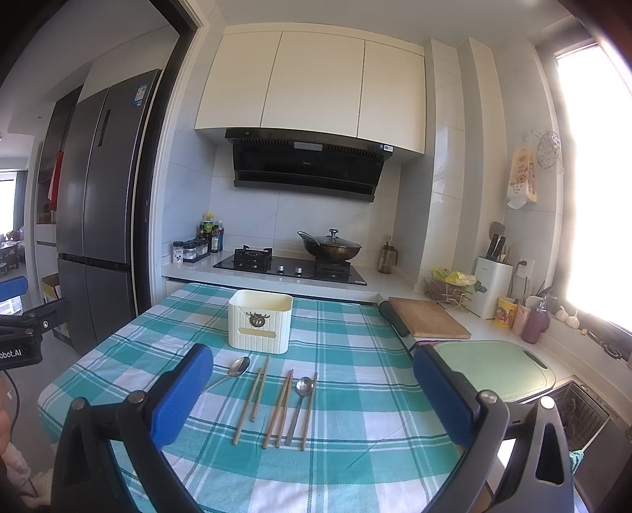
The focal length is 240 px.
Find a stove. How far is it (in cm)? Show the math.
Pixel: (251, 261)
Opposite edges: (230, 256), (358, 272)
Span in the image = √((358 - 230)² + (272 - 256)²) = 129 px
Real span ≈ 71.9 cm
Depth = focal length × real span / span in the image = 240 × 71.9 / 129 = 133.8 cm
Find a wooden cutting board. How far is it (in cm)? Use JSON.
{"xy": [426, 319], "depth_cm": 73.1}
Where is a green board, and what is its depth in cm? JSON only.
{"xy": [499, 366], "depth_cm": 46.1}
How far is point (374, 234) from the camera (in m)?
1.585
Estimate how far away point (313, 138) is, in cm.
109.8
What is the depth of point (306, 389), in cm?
46.8
